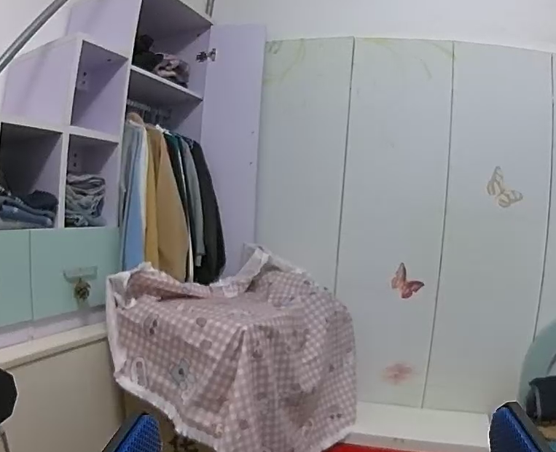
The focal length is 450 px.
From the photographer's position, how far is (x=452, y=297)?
1601 millimetres

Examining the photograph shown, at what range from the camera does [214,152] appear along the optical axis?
1.877 meters

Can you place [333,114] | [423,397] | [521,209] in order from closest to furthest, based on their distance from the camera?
1. [521,209]
2. [423,397]
3. [333,114]

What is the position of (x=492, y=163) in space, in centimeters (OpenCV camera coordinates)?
(79.4, -25.7, 155.8)

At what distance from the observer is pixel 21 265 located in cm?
105.2

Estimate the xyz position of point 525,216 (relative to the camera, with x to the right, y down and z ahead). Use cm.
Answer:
(91.4, -6.3, 150.4)

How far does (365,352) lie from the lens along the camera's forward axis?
1715mm

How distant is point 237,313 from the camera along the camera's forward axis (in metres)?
1.209

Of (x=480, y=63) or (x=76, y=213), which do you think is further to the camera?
(x=480, y=63)

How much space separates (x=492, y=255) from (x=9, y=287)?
1.586m

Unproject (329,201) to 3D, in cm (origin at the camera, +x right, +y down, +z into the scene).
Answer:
(20.3, -9.8, 178.4)

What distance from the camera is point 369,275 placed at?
5.646 ft

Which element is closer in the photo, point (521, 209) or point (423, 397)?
point (521, 209)

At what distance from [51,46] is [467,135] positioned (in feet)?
4.924

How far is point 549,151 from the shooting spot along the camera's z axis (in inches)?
57.99

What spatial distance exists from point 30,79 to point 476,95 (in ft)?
5.225

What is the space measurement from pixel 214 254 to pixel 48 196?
2.415ft

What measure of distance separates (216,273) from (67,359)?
77.4 centimetres

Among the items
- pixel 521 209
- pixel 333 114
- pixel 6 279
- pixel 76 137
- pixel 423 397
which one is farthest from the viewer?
pixel 333 114

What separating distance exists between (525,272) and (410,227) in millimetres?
473

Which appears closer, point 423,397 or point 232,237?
point 423,397

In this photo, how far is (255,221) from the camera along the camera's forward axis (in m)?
1.884

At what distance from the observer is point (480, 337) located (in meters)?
1.553
